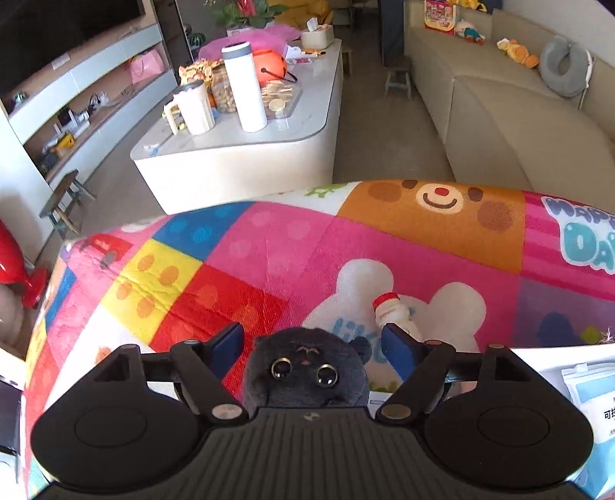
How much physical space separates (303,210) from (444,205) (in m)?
0.143

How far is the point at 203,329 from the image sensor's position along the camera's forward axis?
0.222m

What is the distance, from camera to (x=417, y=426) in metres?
0.052

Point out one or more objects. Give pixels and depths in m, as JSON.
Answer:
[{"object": "tabletop", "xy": [269, 262], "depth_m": 0.255}, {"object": "dark plush cat", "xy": [308, 373], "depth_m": 0.108}, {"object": "red cap", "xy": [386, 299], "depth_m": 0.204}]

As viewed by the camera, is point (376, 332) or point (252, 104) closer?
point (376, 332)

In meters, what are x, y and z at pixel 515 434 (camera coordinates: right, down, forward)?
(0.042, 0.036, 0.039)

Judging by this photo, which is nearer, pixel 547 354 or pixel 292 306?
pixel 547 354

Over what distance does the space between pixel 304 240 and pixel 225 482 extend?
235 mm

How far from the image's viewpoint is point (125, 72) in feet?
5.536

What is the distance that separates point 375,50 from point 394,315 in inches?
107.55

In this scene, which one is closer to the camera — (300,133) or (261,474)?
(261,474)

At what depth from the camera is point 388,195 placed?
28.5 centimetres

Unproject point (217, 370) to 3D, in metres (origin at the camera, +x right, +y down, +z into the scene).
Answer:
(-0.034, 0.040, 0.095)

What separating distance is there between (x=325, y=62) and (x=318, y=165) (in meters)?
0.577

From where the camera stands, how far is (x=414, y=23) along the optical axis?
1.315m

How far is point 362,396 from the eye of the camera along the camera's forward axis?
0.354 feet

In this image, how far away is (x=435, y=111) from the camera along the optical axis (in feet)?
3.635

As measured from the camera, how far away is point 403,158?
3.558 feet
